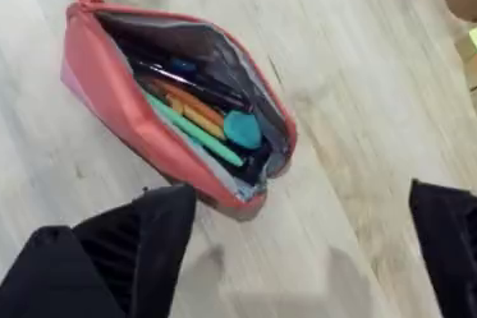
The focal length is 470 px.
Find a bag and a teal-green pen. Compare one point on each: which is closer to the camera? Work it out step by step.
Bag: at (97, 67), depth ≈ 36.9 cm
Teal-green pen: at (163, 109), depth ≈ 41.1 cm
Comparison: 36.9 < 41.1
Closer: bag
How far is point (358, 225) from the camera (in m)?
0.475
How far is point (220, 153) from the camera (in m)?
0.420
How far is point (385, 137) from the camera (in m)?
0.497
